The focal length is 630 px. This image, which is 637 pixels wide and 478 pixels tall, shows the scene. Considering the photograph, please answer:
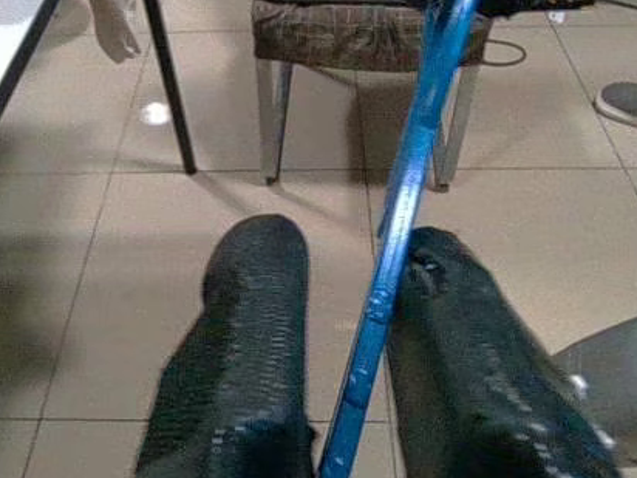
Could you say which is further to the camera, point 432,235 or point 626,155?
point 626,155

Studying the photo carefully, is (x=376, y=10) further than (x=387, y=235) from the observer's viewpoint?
Yes

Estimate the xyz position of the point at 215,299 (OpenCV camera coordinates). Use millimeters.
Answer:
(-13, 7, 76)

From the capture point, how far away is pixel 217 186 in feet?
4.03

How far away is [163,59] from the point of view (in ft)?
3.77

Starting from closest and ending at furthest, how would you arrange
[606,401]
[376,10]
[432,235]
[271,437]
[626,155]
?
[271,437] < [432,235] < [606,401] < [376,10] < [626,155]

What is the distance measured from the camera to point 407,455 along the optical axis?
7.8cm

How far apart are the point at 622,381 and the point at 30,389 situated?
2.853ft

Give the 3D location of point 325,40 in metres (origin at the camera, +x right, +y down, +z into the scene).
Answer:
(0.010, -0.326, 1.016)

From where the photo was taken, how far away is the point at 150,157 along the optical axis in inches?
49.87

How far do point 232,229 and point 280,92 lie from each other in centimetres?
117.6

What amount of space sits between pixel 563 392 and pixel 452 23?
65 mm

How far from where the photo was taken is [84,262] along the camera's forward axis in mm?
1113

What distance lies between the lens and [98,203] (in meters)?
1.19

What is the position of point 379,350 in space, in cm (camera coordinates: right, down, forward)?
(0.8, 1.5, 8.5)

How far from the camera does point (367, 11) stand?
3.198 feet

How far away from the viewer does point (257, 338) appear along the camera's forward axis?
0.221ft

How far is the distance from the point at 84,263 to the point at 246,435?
113.1 cm

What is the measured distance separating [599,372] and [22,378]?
87.1 centimetres

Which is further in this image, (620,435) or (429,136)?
(620,435)

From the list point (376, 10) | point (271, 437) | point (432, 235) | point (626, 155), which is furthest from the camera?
point (626, 155)

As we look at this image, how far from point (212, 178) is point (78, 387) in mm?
468

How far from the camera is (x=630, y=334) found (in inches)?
16.09
